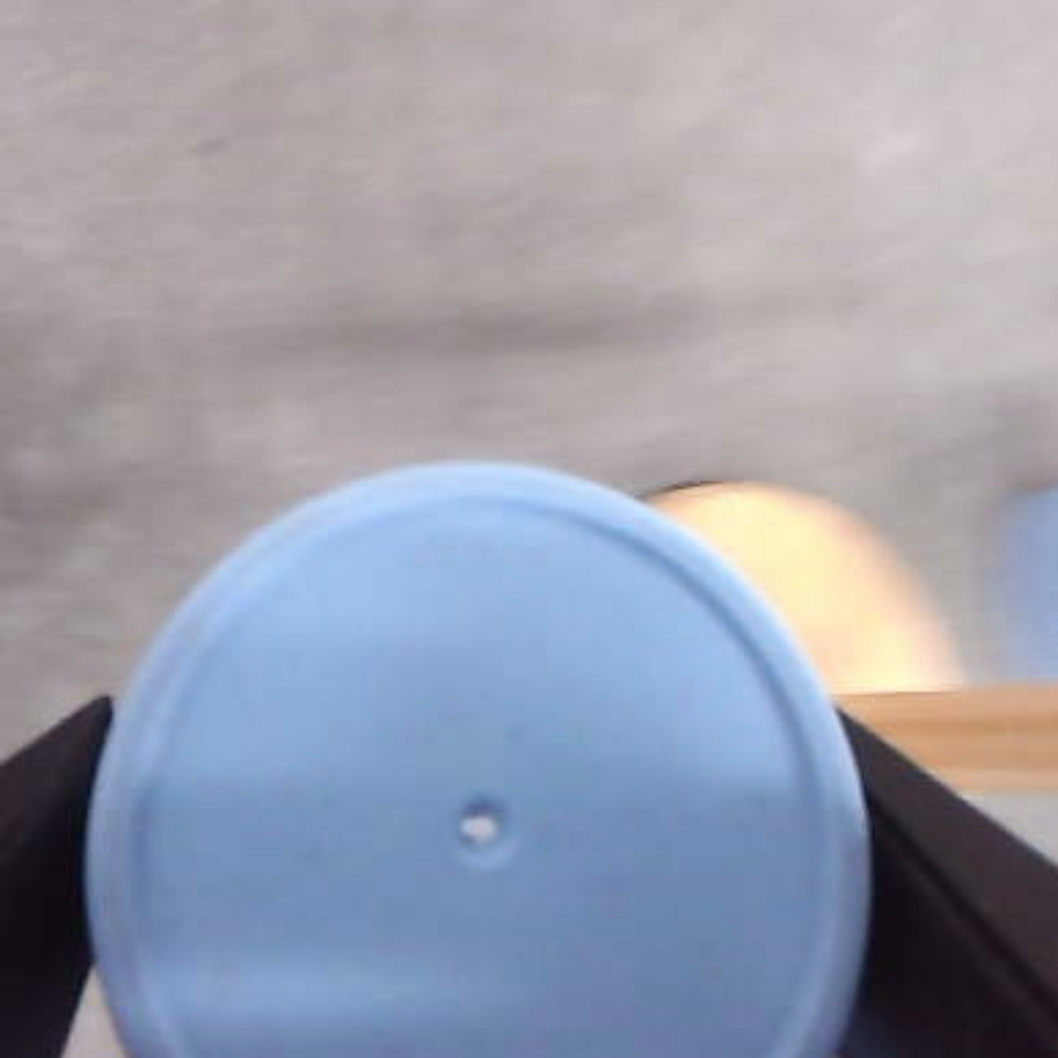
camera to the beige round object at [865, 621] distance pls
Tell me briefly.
381 mm from the camera.
